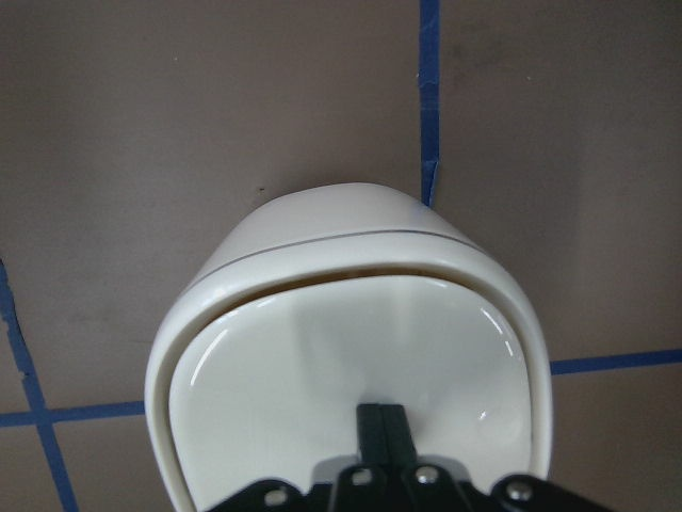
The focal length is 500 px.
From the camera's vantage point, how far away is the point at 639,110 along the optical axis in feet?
0.855

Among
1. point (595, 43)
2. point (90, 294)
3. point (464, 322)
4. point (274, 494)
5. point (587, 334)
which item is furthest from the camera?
point (587, 334)

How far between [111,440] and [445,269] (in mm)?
265

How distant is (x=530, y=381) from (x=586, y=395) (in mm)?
191

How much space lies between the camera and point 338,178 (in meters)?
0.265

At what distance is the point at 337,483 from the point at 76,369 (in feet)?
0.795

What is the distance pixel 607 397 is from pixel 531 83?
204 millimetres

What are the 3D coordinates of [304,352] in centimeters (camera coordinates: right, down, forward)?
(-1.2, 2.9, 14.8)

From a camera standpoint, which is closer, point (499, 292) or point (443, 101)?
point (499, 292)

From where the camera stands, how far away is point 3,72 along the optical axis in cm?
24.0

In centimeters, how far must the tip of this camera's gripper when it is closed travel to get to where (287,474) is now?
3.4

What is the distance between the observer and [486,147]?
263 millimetres

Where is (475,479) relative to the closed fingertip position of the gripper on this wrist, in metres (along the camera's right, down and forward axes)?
(0.033, 0.017, 0.006)

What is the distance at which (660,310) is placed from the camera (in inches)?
11.80

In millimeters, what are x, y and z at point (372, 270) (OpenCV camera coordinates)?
(8, 4, 144)

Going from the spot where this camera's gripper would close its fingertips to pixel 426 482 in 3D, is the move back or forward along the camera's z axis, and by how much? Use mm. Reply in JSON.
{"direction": "back", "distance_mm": 50}

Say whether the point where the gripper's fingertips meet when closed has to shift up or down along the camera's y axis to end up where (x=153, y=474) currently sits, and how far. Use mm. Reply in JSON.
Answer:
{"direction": "down", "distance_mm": 83}

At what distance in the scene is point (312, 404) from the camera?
0.155m

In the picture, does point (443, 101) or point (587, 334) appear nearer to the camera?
point (443, 101)

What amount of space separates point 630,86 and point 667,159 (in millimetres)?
47

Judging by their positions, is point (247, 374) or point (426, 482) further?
point (247, 374)

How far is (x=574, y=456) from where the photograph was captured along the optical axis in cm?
33.1

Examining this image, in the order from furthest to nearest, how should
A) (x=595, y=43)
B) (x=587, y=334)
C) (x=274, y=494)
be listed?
1. (x=587, y=334)
2. (x=595, y=43)
3. (x=274, y=494)

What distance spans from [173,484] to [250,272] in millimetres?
77

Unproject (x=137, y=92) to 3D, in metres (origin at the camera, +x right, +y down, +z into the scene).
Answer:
(-0.102, -0.081, 0.246)

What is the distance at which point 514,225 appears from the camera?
0.278 metres

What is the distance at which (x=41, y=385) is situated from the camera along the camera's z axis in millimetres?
297
